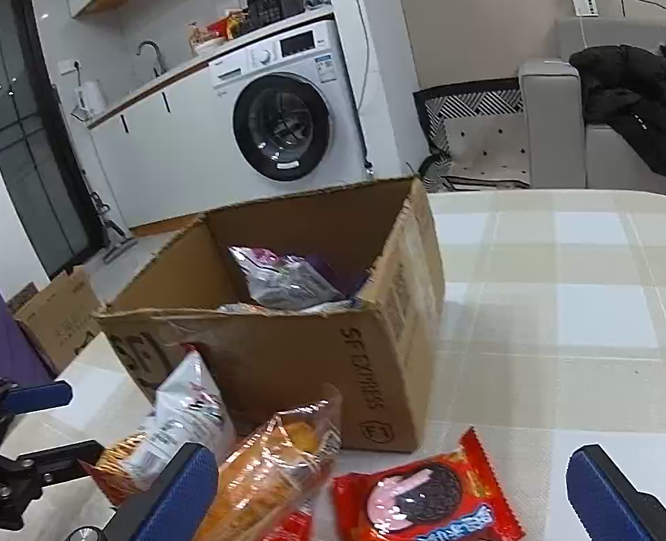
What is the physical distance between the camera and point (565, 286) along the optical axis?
33.4 cm

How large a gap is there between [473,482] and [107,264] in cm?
310.4

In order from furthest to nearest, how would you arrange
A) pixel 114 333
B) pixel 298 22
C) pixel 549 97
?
pixel 298 22 → pixel 549 97 → pixel 114 333

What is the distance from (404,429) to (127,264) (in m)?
2.735

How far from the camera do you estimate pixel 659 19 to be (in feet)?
5.593

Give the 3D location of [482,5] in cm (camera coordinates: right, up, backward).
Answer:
(86.2, 173.3, -222.3)

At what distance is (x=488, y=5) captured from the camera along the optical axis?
2208 mm

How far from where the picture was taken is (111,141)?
2582 millimetres

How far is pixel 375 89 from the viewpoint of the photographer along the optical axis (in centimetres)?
194.0

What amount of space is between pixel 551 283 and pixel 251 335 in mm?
267

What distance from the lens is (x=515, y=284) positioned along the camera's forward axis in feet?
1.167

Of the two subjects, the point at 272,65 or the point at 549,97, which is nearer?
the point at 549,97

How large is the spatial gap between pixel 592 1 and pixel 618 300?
271.8cm

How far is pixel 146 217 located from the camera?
2.845 m

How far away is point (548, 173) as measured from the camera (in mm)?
1529

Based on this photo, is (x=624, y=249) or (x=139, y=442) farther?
(x=624, y=249)

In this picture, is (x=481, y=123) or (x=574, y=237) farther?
(x=481, y=123)

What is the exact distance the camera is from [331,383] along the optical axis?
216mm

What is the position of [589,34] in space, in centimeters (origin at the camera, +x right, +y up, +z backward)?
(148.3, 154.3, -199.1)

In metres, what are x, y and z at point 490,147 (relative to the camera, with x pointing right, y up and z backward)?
(0.890, 0.745, -2.309)

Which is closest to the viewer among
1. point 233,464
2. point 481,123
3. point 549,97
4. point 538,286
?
point 233,464

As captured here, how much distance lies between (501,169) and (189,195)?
189.5 centimetres

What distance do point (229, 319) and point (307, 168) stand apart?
1884 millimetres
